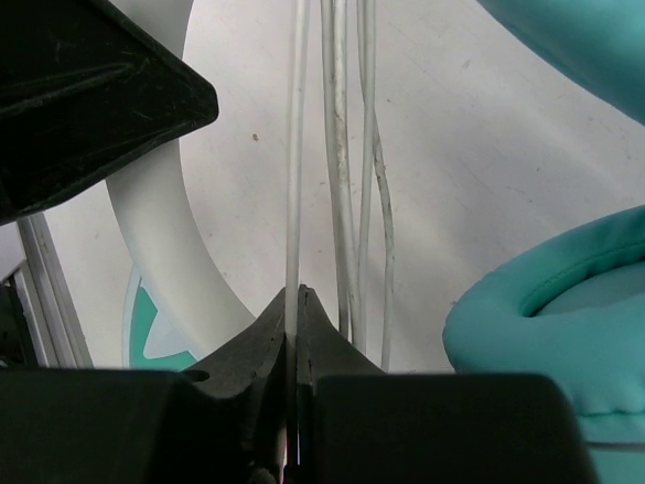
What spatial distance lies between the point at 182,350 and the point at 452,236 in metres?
0.198

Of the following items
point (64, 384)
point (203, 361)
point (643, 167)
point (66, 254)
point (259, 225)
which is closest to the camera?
point (64, 384)

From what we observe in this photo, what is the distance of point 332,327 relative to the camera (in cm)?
10.4

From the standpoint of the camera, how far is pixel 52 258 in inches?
15.30

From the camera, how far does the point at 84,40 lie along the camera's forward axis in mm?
110

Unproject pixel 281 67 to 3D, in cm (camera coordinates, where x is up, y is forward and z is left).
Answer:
(13.3, 33.1, 3.1)

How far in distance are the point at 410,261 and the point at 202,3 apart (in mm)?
307

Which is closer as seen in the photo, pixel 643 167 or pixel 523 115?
pixel 643 167

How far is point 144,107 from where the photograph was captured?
0.128 meters

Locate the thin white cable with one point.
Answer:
(297, 146)

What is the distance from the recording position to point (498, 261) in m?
0.235

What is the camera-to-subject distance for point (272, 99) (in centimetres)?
32.7

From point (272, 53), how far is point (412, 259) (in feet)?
0.659

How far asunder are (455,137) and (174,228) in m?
0.185

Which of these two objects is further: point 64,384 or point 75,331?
point 75,331

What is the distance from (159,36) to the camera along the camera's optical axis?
0.128 metres

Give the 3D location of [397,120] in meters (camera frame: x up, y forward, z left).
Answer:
(0.078, 0.281, -0.048)

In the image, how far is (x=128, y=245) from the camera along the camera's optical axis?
5.66 inches
